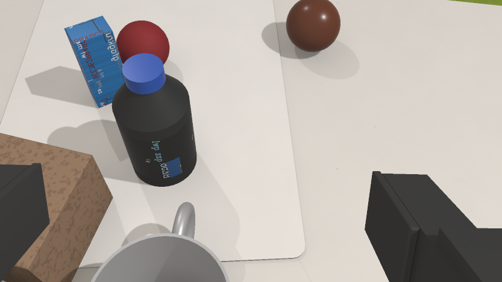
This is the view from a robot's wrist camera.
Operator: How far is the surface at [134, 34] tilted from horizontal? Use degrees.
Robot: 20
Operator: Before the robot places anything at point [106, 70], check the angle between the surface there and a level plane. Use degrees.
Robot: 90
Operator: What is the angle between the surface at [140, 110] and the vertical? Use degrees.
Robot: 36
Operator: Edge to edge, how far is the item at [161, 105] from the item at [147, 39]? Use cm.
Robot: 7
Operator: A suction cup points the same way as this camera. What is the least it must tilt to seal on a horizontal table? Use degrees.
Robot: 35
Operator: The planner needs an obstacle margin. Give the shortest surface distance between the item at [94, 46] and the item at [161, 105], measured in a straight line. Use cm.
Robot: 6
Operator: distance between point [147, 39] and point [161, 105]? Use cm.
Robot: 14
